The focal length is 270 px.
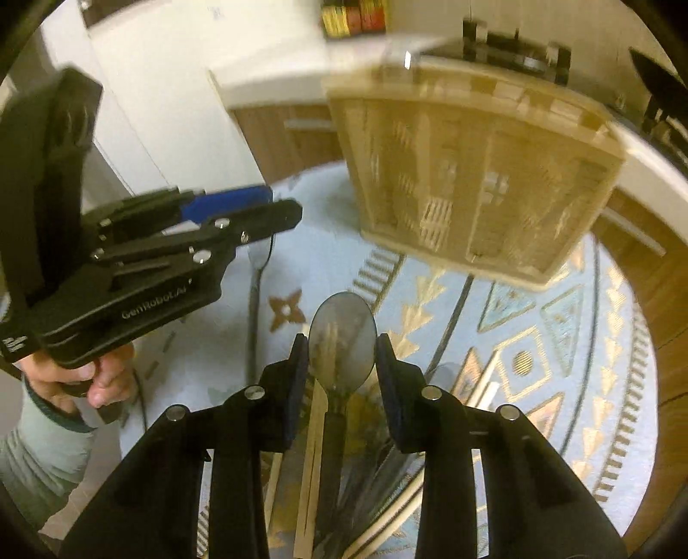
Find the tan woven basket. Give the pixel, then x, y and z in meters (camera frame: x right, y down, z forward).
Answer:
[473,181], at (0.065, -0.050, 0.115)

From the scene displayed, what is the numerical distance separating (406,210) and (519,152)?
3.39 inches

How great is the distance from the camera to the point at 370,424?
0.144 meters

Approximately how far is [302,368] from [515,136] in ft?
0.427

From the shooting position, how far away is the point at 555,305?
0.154 m

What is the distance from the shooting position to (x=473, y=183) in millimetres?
116

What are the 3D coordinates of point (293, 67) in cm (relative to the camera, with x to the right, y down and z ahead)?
(-6.7, -28.3, 26.3)

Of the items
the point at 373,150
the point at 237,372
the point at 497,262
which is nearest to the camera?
the point at 373,150

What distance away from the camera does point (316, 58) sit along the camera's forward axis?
11.02 inches

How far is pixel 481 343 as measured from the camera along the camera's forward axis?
0.159 meters

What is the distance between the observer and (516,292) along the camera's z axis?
0.167 metres

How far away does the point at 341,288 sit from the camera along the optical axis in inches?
8.09

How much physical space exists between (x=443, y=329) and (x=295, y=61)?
16.17 inches

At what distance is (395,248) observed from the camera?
20.9 centimetres

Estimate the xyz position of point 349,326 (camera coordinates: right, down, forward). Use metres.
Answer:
(0.003, 0.022, 0.125)

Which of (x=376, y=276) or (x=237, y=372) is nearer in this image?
(x=237, y=372)

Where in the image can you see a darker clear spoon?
[343, 331]

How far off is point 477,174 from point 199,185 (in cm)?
45.1
